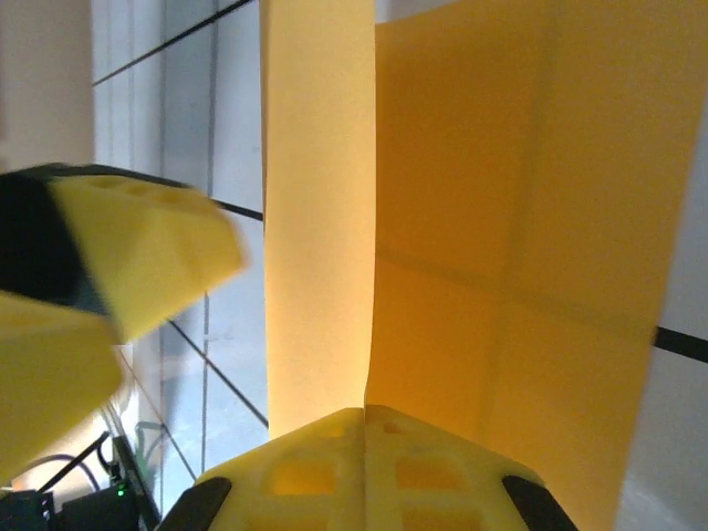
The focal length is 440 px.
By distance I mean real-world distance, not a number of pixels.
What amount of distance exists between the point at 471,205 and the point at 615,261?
0.04 metres

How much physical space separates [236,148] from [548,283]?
0.581 ft

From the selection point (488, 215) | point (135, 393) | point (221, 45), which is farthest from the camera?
point (135, 393)

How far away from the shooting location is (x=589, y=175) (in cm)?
9.1

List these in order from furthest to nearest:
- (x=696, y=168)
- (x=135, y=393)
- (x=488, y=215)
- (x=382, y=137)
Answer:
(x=135, y=393)
(x=382, y=137)
(x=488, y=215)
(x=696, y=168)

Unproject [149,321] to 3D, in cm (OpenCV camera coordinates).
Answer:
(-6.8, 1.7, 14.6)

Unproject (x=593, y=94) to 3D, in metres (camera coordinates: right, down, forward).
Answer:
(0.049, -0.036, 0.089)

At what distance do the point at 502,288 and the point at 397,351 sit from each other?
0.04m

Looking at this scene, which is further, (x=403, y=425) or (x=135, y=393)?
(x=135, y=393)

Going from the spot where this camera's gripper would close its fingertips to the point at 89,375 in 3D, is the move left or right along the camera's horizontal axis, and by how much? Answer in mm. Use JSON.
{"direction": "left", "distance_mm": 48}

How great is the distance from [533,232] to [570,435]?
0.05m

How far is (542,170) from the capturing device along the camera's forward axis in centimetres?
9.9

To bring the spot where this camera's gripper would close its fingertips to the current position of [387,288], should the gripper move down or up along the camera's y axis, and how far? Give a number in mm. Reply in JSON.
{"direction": "up", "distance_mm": 29}

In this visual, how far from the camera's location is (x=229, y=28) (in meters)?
0.22

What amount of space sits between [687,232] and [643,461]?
4.6 cm

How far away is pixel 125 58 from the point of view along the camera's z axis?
1.326ft

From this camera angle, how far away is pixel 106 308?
0.15 meters

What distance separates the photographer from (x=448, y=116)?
0.12 meters

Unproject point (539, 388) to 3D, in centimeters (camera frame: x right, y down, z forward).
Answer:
(4.4, 2.8, 10.3)

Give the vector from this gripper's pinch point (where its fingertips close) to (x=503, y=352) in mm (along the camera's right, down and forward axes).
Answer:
(36, -14, 16)

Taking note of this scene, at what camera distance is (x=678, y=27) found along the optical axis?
77mm

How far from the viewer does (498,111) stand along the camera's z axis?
4.19 inches

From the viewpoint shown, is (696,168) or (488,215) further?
(488,215)

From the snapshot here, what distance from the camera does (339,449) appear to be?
0.236 ft

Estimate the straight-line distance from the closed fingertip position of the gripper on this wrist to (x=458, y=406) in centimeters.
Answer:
4.0

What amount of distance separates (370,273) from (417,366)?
34 millimetres

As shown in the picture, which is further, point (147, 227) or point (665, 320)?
point (147, 227)
